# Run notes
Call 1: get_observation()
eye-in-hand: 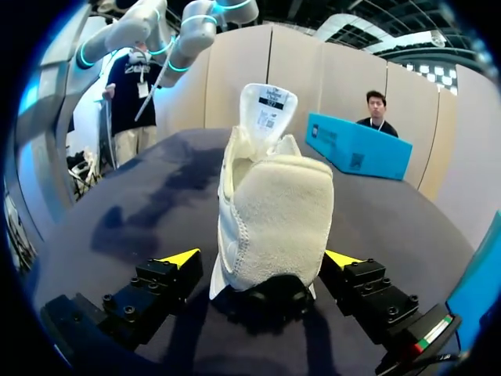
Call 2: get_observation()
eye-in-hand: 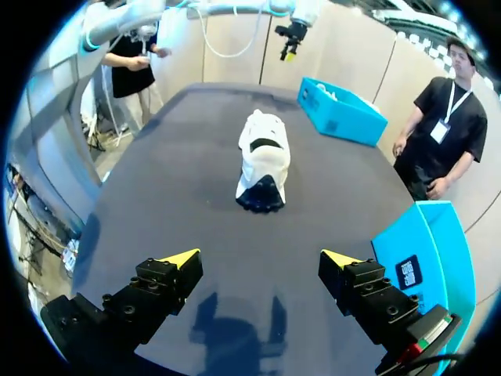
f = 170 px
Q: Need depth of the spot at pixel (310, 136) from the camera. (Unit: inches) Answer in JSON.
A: {"result_in": 20.4}
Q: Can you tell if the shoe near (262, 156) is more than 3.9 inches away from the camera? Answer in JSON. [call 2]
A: {"result": true}
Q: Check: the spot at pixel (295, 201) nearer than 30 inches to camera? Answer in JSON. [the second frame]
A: {"result": true}
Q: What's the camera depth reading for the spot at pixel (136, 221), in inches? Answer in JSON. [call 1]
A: {"result_in": 7.2}
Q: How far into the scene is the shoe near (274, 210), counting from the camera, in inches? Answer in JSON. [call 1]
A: {"result_in": 2.6}
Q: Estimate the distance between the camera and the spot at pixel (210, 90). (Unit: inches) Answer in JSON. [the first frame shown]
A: {"result_in": 63.4}
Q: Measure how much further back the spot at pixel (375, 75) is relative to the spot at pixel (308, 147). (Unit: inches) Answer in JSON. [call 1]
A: {"result_in": 22.4}
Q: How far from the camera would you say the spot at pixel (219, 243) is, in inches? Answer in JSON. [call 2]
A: {"result_in": 10.0}
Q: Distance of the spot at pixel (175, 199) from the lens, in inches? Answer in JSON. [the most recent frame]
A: {"result_in": 11.5}
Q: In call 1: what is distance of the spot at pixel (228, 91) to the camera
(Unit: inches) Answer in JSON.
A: {"result_in": 60.8}
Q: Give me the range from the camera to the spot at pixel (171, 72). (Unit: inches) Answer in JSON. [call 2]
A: {"result_in": 57.0}
